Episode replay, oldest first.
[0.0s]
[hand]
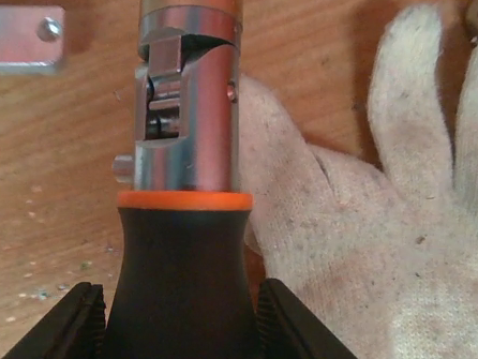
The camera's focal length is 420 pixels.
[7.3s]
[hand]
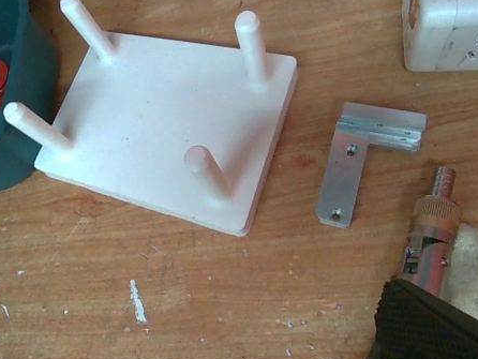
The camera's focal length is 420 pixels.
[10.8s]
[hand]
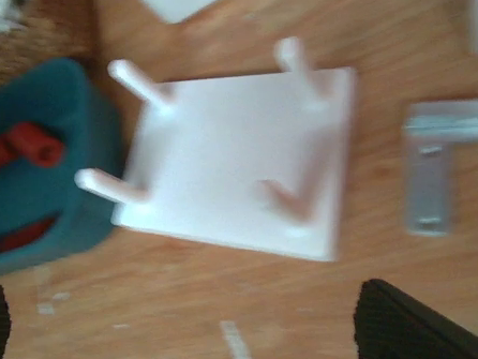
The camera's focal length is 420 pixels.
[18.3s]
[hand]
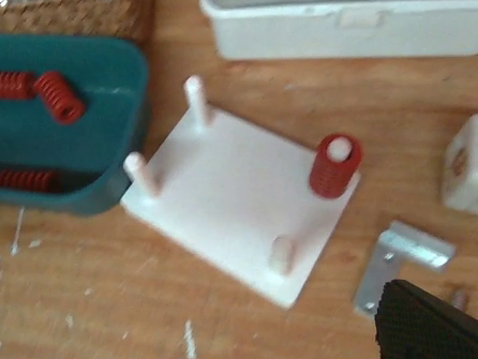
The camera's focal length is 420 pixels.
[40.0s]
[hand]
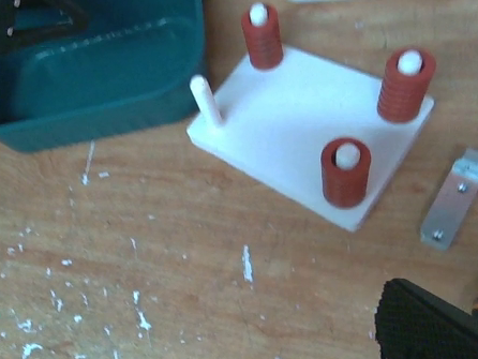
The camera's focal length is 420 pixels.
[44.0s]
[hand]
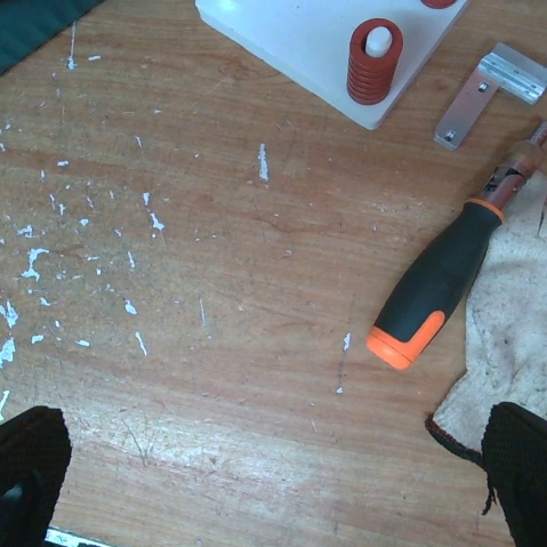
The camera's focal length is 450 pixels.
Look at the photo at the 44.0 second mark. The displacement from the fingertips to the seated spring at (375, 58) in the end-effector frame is 2.1 in right, 2.7 in up and 8.2 in forward.
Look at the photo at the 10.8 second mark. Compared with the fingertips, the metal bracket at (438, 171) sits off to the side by 5.4 in right.
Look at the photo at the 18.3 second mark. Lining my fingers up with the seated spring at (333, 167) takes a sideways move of 4.1 in right.
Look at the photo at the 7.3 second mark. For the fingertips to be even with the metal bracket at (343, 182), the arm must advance 5.4 in.
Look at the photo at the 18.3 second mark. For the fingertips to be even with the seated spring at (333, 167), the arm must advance 7.2 in.
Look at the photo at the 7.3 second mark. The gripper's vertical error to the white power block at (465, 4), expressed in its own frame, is 1.9 in up.
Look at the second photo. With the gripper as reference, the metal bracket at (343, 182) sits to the right.
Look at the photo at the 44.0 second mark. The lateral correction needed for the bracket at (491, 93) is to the right.
